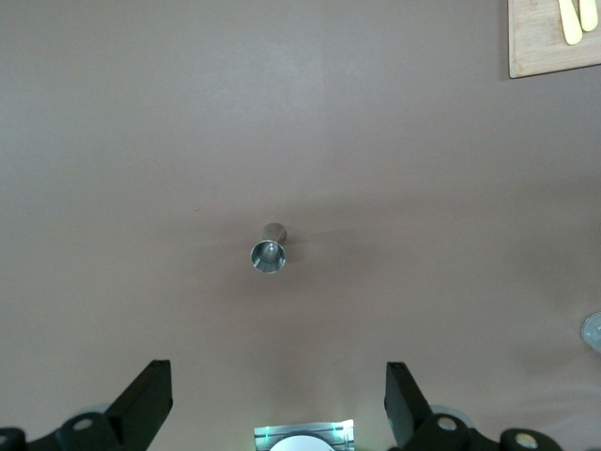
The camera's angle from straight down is 15°.
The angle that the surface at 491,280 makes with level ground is 0°.
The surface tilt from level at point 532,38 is 2°.
